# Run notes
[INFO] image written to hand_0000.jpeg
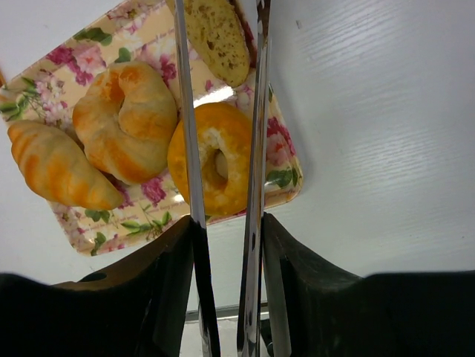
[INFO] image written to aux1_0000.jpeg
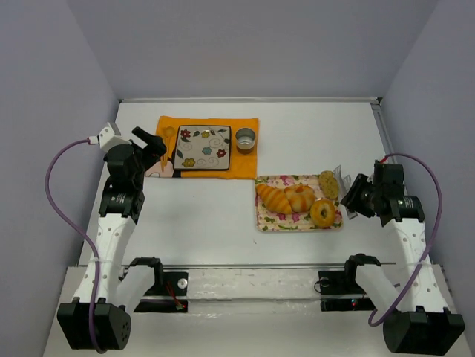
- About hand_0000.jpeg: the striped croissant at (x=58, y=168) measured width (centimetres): 6
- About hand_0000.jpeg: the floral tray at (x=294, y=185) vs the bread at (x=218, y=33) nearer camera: bread
